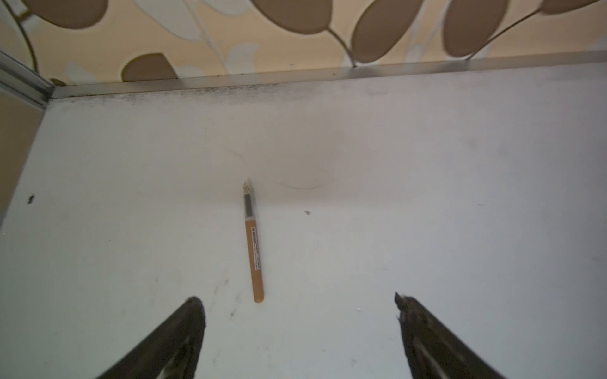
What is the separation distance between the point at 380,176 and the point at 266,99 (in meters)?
0.183

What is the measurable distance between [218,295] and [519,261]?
0.315 metres

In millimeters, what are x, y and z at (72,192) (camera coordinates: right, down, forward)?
(-302, 4, 276)

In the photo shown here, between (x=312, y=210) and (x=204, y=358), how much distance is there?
0.179 metres

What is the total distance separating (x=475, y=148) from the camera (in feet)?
0.830

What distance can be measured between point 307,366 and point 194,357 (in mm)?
160

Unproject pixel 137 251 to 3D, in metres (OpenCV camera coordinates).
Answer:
(-0.195, 0.069, 0.248)

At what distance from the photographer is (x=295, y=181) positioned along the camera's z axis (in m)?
0.258

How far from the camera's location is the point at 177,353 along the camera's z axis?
0.076m

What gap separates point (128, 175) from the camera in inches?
10.92

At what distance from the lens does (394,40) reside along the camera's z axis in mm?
281

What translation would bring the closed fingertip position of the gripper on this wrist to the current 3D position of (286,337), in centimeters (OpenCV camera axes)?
(-1.6, 8.8, 11.8)

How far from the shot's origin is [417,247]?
0.743ft

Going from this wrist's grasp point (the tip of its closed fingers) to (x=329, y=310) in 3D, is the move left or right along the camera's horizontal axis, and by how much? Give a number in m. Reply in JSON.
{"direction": "right", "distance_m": 0.028}

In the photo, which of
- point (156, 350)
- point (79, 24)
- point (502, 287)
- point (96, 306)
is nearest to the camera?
point (156, 350)

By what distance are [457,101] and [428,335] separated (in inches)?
11.60

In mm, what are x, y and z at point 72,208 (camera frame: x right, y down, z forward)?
(-295, 23, 270)

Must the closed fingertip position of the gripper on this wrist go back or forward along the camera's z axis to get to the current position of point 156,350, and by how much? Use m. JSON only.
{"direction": "back", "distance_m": 0.029}

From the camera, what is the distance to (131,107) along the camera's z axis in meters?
0.308

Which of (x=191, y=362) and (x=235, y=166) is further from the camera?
(x=235, y=166)

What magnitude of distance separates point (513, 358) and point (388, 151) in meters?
0.220

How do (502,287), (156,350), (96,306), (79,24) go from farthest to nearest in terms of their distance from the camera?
(79,24) > (96,306) > (502,287) > (156,350)

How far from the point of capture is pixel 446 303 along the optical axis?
0.691 ft

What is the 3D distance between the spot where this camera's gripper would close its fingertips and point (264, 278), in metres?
0.147

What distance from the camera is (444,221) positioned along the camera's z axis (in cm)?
23.2

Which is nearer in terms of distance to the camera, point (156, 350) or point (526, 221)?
point (156, 350)

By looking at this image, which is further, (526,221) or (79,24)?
(79,24)
